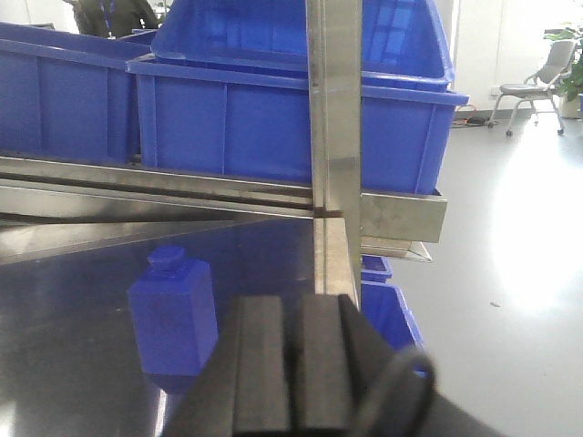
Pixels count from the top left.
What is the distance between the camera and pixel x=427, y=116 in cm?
62.5
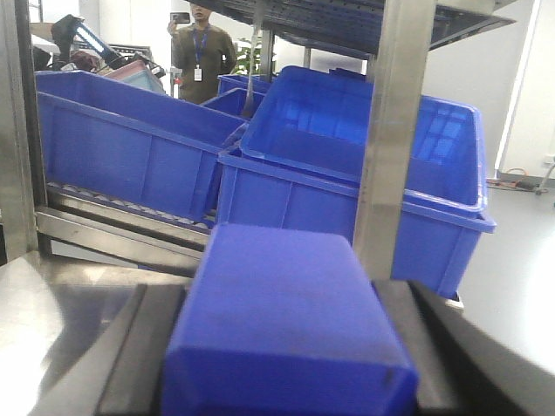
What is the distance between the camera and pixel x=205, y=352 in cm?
7.1
